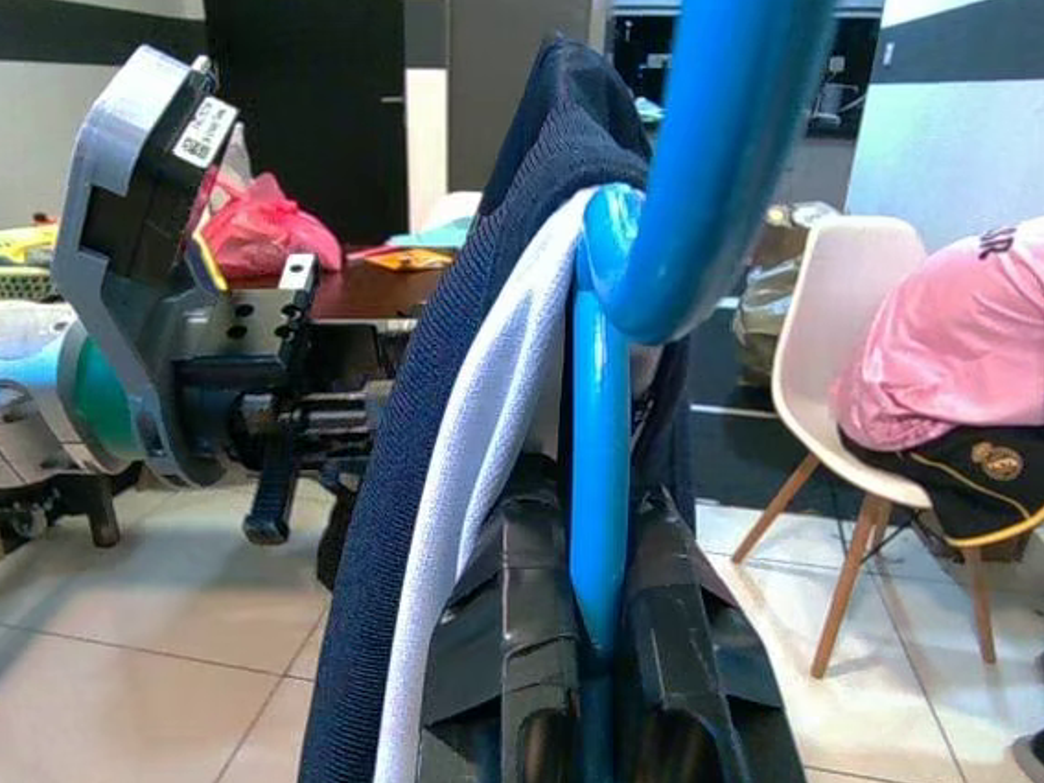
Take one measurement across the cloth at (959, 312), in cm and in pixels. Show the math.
Physical span: about 25.4 cm
Opposite edges: (948, 247), (979, 424)
Span in the image = sqrt((979 - 948)^2 + (424 - 247)^2) = 180 px
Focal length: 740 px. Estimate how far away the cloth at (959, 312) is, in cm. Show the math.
Depth = focal length * physical span / span in the image = 740 * 25.4 / 180 = 104.4 cm
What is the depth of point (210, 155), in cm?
18.4
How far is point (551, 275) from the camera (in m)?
0.10
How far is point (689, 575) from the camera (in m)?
0.07
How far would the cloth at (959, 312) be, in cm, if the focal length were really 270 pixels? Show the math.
Depth = focal length * physical span / span in the image = 270 * 25.4 / 180 = 38.1 cm
